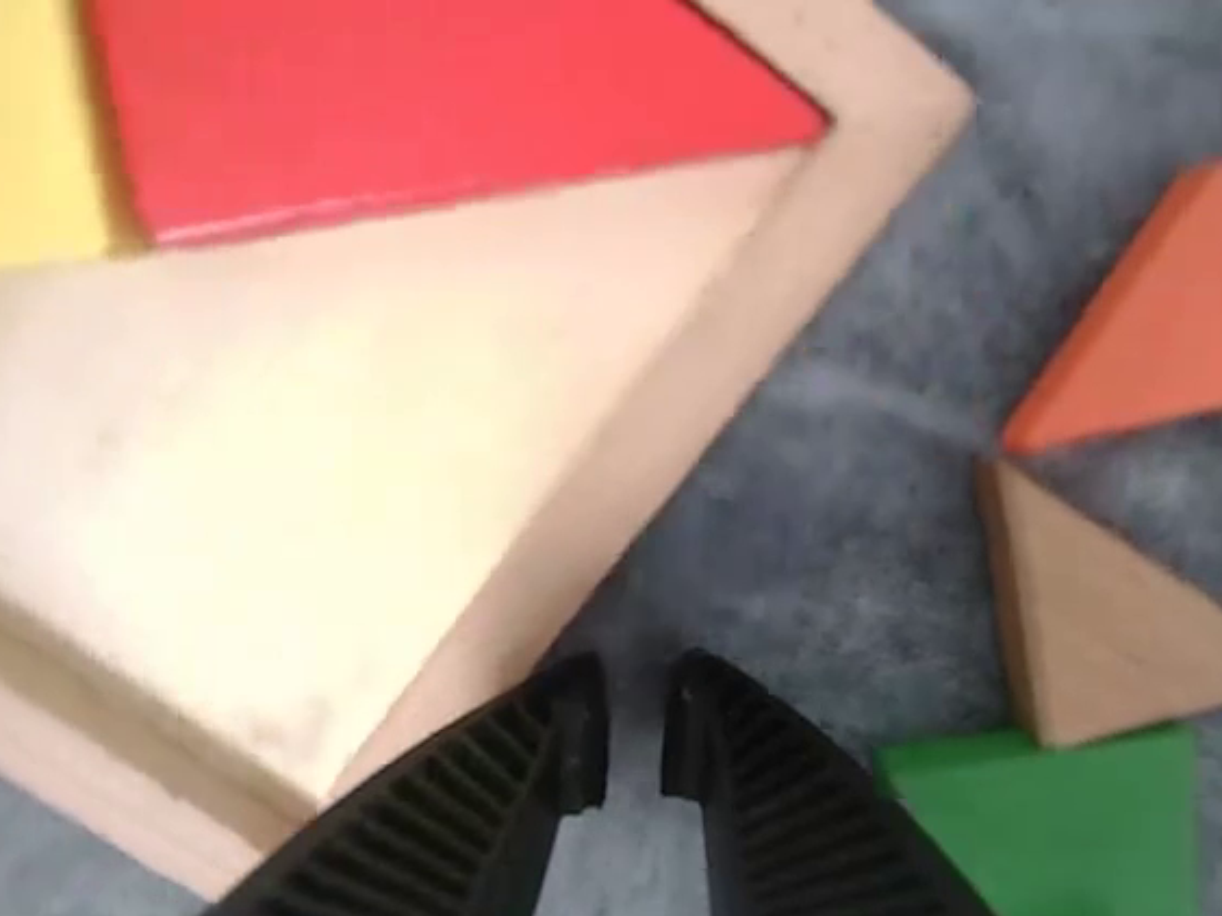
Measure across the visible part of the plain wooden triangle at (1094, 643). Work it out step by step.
True span ~ 2.5 cm
Edges: (1034, 733), (1151, 561)
Span in pixels = sqrt((1151 - 1034)**2 + (733 - 561)**2) = 208 px
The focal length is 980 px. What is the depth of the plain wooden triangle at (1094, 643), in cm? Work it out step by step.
Depth = focal length * true span / span in pixels = 980 * 2.5 / 208 = 11.8 cm
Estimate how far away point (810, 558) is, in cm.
12.3
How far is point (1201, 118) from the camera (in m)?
0.11
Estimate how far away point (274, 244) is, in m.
0.12
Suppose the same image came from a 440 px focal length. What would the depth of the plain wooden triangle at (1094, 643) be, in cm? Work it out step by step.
Depth = focal length * true span / span in pixels = 440 * 2.5 / 208 = 5.3 cm
